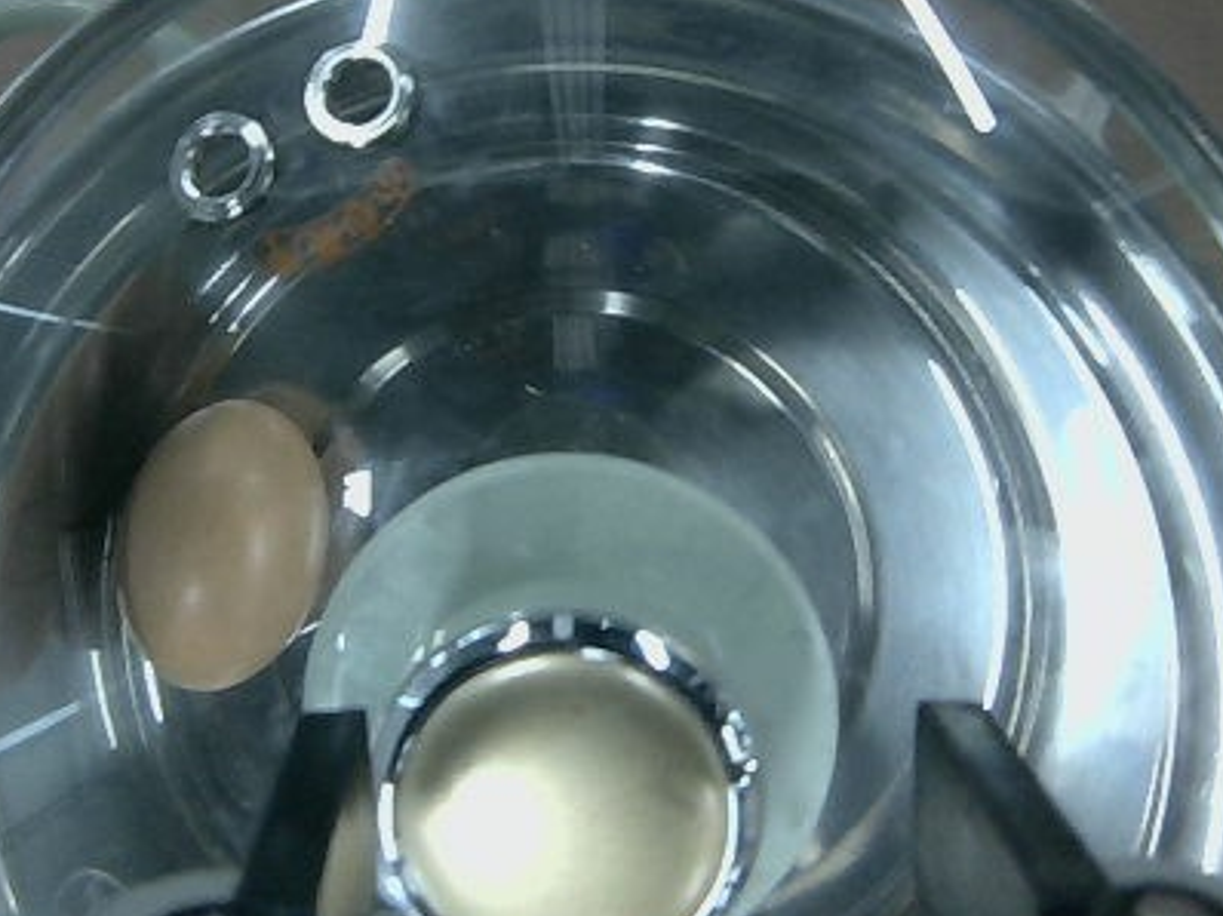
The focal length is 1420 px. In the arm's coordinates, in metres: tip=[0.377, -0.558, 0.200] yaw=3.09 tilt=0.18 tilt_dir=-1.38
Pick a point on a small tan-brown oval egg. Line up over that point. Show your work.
Small tan-brown oval egg: at (222, 542)
Spot straight below the gripper: (639, 786)
Gap right in the picture ≈ -0.080 m
Gap up in the picture ≈ 0.015 m
Picture right, in the arm's axes = (cos(yaw), sin(yaw)) = (cos(3.09), sin(3.09)) = (-0.999, 0.052)
Picture up, in the arm's axes = (-sin(yaw), cos(yaw)) = (-0.052, -0.999)
Move = gap right × picture right + gap up × picture up = -0.080 × (-0.999, 0.052) + 0.015 × (-0.052, -0.999) = (0.079, -0.019) m
Goal = tip + move = (0.377, -0.558) + (0.079, -0.019) = (0.456, -0.577) m
Distance to move = √(0.079² + (-0.019)²) = 0.081 m
Lined up before moving (within 0.02 m)? 0.081 ≥ 0.02, so no
